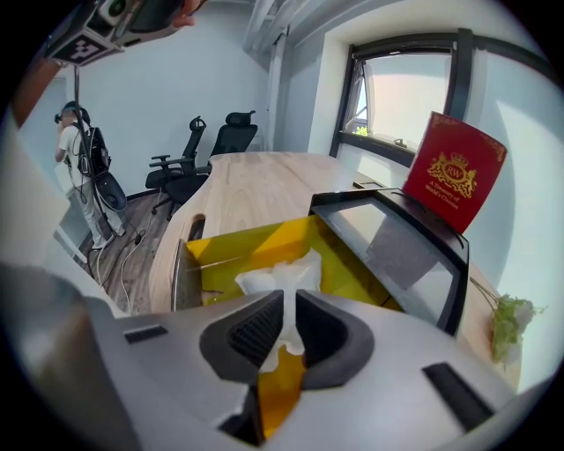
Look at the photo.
Question: How much further away from here is pixel (209, 195) than pixel (186, 289)?
1. 8 inches 2. 13 inches
Answer: 1

Question: Find the difference in distance from the camera, pixel (209, 147) versus pixel (202, 225).
1. 88 inches 2. 51 inches
Answer: 2

Question: which of pixel (270, 103) and pixel (233, 211) does the camera see from farther away
1. pixel (270, 103) 2. pixel (233, 211)
Answer: 1

Question: What's the camera depth reading for pixel (236, 213)?
1. 21 inches 2. 10 inches 3. 15 inches
Answer: 2

Question: Next, the distance between pixel (236, 213) and pixel (209, 147).
1. 150 inches 2. 75 inches
Answer: 2

Question: How far from pixel (209, 195) is pixel (233, 211)?
1. 4 inches 2. 8 inches
Answer: 1

